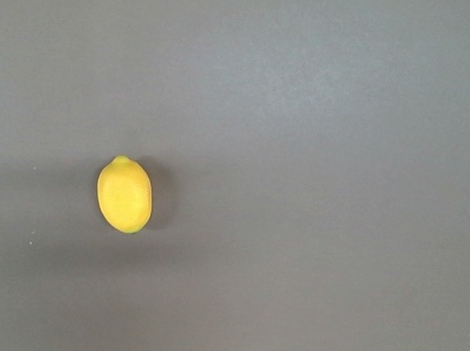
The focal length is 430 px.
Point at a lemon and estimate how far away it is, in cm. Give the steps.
Pixel: (123, 181)
Endpoints: (124, 156), (124, 232)
Apparent size = 232 − 156 = 76 px
Physical size ≈ 8.8 cm
Depth = focal length × physical size / apparent size = 430 × 8.8 / 76 = 49.8 cm
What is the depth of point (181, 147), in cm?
51.8
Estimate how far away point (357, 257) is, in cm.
54.4
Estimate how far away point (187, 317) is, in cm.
57.2
